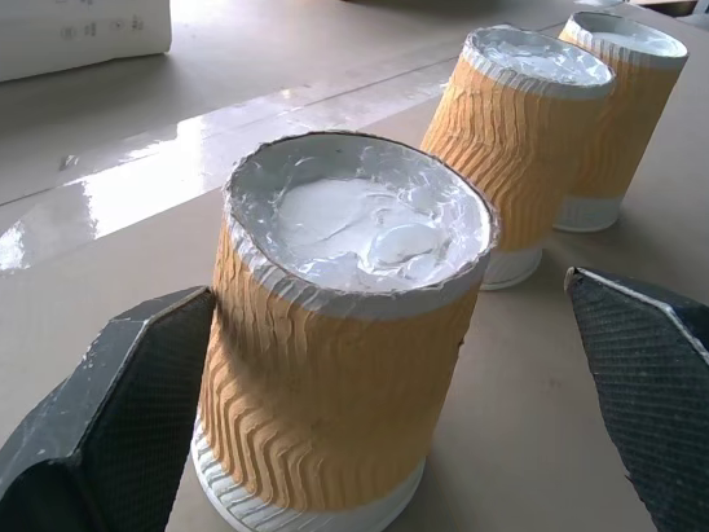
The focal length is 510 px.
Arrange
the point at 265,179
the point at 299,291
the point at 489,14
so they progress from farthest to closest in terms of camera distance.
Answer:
the point at 489,14 → the point at 265,179 → the point at 299,291

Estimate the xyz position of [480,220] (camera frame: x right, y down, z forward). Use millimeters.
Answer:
(25, -9, 102)

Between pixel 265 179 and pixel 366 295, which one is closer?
pixel 366 295

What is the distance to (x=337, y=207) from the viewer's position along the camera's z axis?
0.333 ft

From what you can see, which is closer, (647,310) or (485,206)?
(647,310)

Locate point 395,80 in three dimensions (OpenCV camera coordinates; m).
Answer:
(0.028, -0.127, 0.351)

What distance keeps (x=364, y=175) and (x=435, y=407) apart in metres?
0.053

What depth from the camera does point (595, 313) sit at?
9.3cm

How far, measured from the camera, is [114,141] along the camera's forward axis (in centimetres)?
24.4

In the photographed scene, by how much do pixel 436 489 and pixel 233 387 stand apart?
0.069m

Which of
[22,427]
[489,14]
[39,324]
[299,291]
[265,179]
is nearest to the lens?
[22,427]

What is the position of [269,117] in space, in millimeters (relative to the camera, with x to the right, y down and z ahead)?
(-48, -84, 288)

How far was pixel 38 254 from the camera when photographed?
18.2 cm

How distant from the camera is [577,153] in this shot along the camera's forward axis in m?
0.187

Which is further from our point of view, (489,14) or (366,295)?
(489,14)

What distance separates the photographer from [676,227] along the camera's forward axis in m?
0.266

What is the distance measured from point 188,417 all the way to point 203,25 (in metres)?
0.360

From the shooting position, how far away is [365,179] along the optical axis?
0.365ft

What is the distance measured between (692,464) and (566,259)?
0.174 metres

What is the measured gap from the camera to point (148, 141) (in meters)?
0.249

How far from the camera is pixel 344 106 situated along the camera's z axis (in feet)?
1.025

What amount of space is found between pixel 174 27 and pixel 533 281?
0.305 m

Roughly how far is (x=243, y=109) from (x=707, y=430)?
27.3 cm
